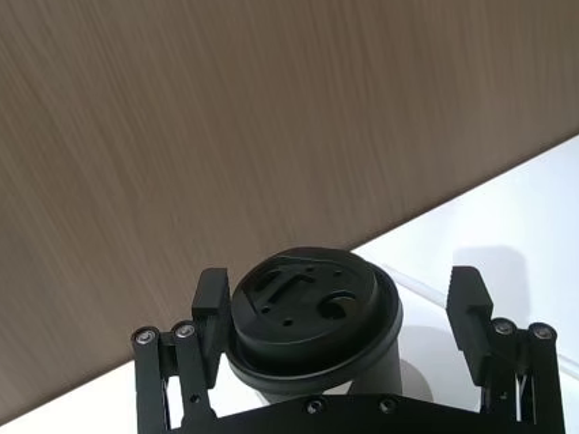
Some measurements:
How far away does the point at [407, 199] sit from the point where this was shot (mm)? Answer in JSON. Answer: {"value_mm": 492}
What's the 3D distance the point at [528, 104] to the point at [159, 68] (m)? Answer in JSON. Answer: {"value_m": 0.355}
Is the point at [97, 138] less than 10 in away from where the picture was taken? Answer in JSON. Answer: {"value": false}
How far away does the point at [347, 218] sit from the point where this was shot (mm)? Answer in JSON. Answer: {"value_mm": 473}
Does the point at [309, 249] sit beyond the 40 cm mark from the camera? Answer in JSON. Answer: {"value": false}
